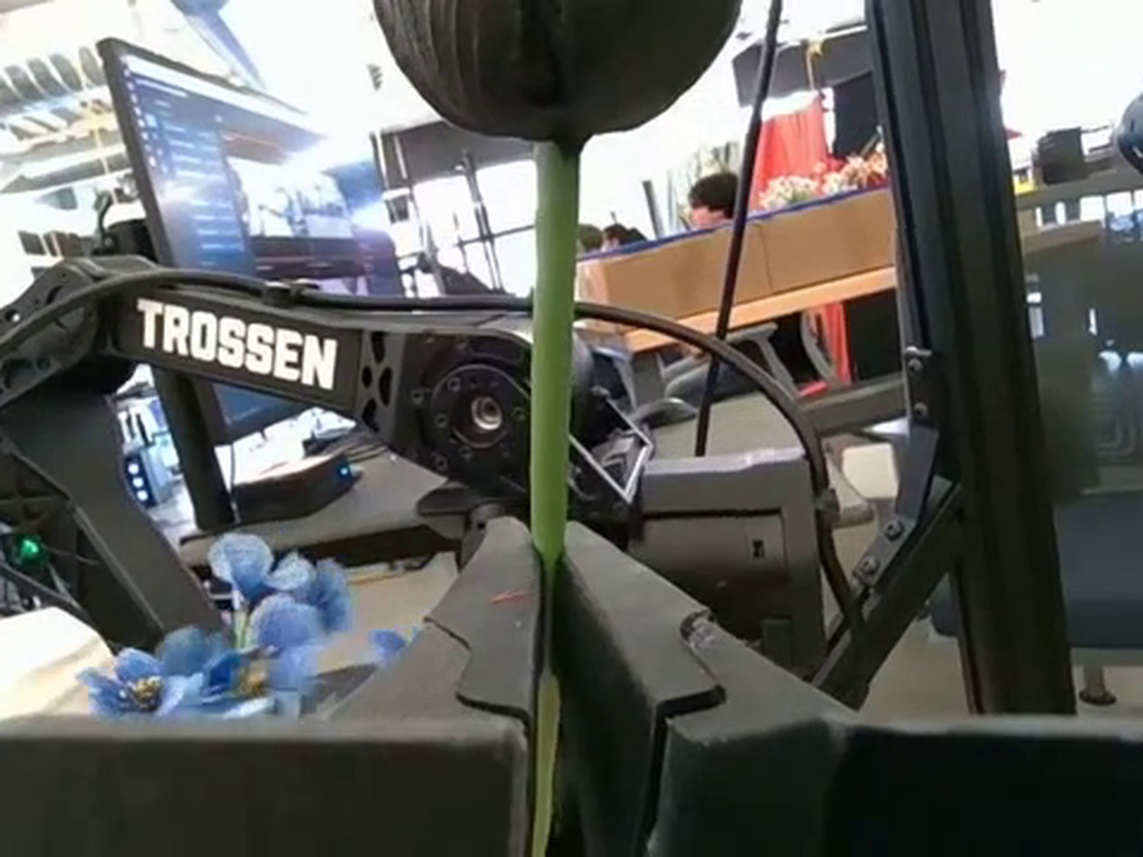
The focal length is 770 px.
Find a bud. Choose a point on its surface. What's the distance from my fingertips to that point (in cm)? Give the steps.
Where the fingertips would meet: pixel (546, 571), depth ≈ 11.0 cm
Bud: pixel (534, 70), depth ≈ 7.8 cm
Ahead = object depth - fingertip depth = 7.8 - 11.0 = -3.2 cm
Right of the fingertips ≈ -0.4 cm
Down from the fingertips ≈ -5.6 cm
Straight-line distance = √(ahead² + right² + down²) = √((-3.2)² + (-0.4)² + (-5.6)²) = 6.5 cm
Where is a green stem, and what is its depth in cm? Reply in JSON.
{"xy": [556, 158], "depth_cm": 8.6}
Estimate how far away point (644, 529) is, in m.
0.26
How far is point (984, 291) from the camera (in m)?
0.32
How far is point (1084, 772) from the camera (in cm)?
3.4
